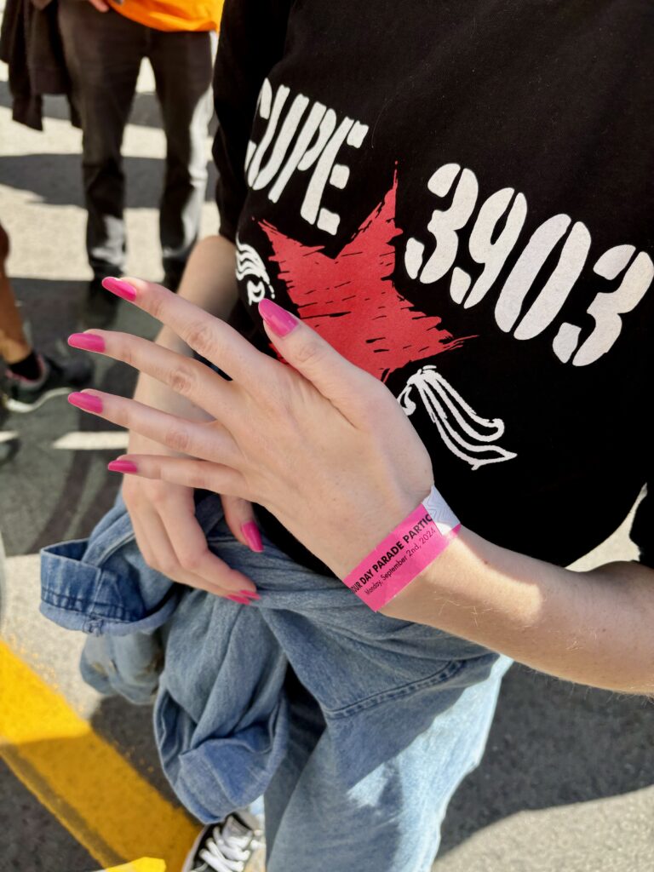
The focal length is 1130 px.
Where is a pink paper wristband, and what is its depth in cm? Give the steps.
Position in the image: (404, 552)
Opposite edges: (359, 598), (449, 507)
Apparent size = √((449 − 359)² + (598 − 507)²) = 128 px
Real size ≈ 6.2 cm
Depth = focal length × real size / apparent size = 1130 × 6.2 / 128 = 54.7 cm
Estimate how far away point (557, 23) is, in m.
0.55
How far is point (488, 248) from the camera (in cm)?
57.2
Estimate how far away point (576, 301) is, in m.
0.56
